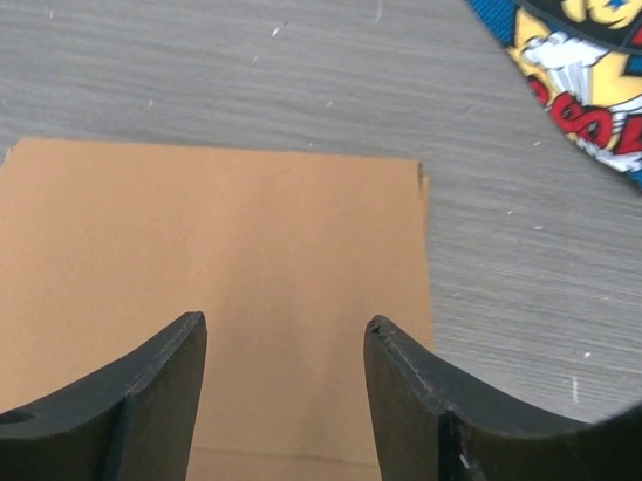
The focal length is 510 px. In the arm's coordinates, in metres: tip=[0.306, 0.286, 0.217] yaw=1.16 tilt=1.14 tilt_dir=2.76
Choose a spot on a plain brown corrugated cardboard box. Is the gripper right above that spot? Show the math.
Plain brown corrugated cardboard box: pixel (120, 235)
Where the gripper would land: (297, 355)
Offset right in the image ≈ -0.097 m
Offset up in the image ≈ 0.066 m
Image right, in the arm's axes = (cos(yaw), sin(yaw)) = (cos(1.16), sin(1.16)) = (0.399, 0.917)
Image up, in the arm's axes = (-sin(yaw), cos(yaw)) = (-0.917, 0.399)
Move = offset right × image right + offset up × image up = -0.097 × (0.399, 0.917) + 0.066 × (-0.917, 0.399) = (-0.099, -0.063) m
Goal = tip + move = (0.306, 0.286) + (-0.099, -0.063) = (0.207, 0.223) m
Distance to move = √((-0.099)² + (-0.063)²) = 0.117 m
Lined up (within 0.02 m)? 0.117 ≥ 0.02, so no
